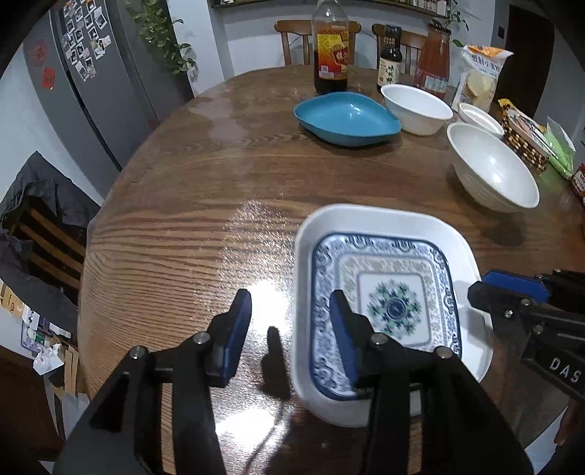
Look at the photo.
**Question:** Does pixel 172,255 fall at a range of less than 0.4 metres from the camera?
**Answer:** yes

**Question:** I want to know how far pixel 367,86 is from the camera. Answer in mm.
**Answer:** approx. 374 millimetres

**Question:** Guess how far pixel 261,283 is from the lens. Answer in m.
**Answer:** approx. 0.169 metres

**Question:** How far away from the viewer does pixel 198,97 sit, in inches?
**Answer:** approx. 16.4 inches

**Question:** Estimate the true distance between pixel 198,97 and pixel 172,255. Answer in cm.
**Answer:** approx. 43.3 centimetres

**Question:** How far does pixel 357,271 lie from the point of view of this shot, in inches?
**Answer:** approx. 6.0 inches

